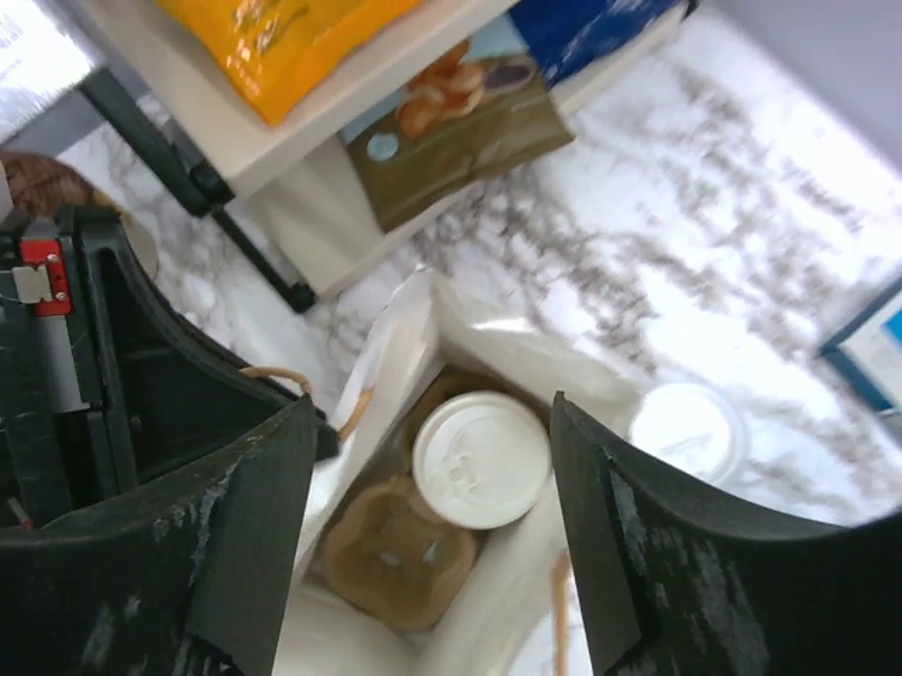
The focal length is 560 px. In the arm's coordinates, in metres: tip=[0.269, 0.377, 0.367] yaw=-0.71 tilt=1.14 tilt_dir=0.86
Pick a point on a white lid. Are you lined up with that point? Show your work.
White lid: at (481, 447)
Where the gripper would land if lowered straight down: (441, 461)
Gap right in the image ≈ 0.025 m
Gap up in the image ≈ 0.009 m
Image right, in the arm's axes = (cos(yaw), sin(yaw)) = (cos(-0.71), sin(-0.71)) = (0.758, -0.652)
Image up, in the arm's axes = (-sin(yaw), cos(yaw)) = (0.652, 0.758)
Move = gap right × image right + gap up × image up = 0.025 × (0.758, -0.652) + 0.009 × (0.652, 0.758) = (0.025, -0.009) m
New position = tip + move = (0.269, 0.377) + (0.025, -0.009) = (0.294, 0.368) m
Distance to move = √(0.025² + (-0.009)²) = 0.027 m
Lined up (within 0.02 m)? 0.027 ≥ 0.02, so no
